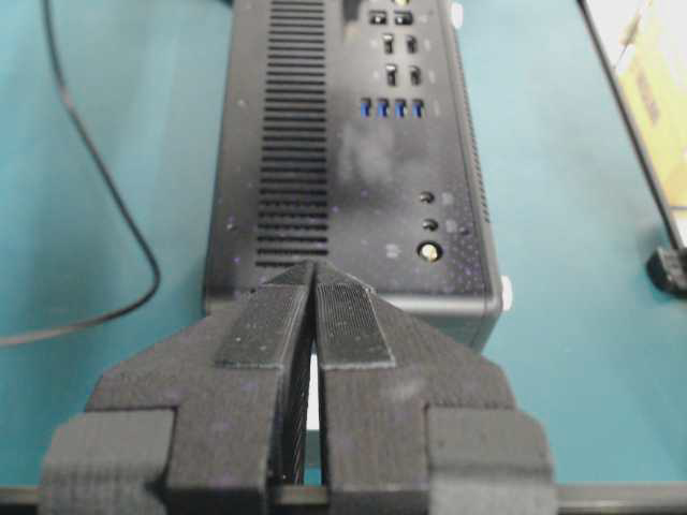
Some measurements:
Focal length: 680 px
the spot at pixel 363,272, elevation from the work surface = 186 millimeters
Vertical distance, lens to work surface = 411 millimeters
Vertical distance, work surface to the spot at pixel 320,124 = 187 millimeters
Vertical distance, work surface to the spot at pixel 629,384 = 0 millimeters
